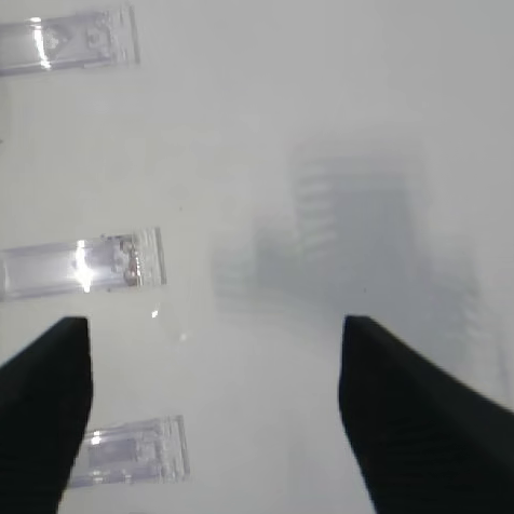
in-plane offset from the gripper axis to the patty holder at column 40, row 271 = 11.4 centimetres left; 7.7 centimetres down
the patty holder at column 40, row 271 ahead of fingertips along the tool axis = 21.0 centimetres
